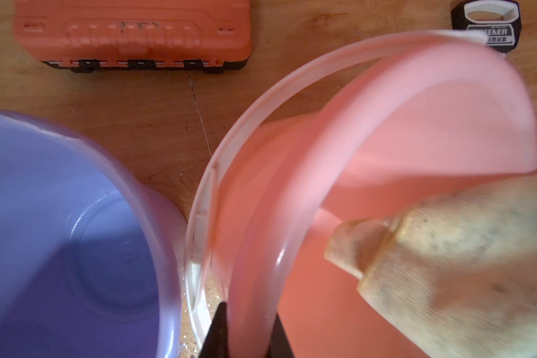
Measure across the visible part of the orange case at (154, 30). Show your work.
True span ~ 25.5 cm
Opposite edges: (13, 30), (250, 30)
Span in the image = 250 - 13 = 237 px
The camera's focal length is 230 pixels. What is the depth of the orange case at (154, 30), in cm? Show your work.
Depth = focal length * true span / span in the image = 230 * 25.5 / 237 = 24.7 cm
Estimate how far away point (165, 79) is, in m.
0.31
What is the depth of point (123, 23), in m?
0.25
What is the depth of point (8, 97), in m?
0.29
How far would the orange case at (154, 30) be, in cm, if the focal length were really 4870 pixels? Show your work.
Depth = focal length * true span / span in the image = 4870 * 25.5 / 237 = 524.0 cm
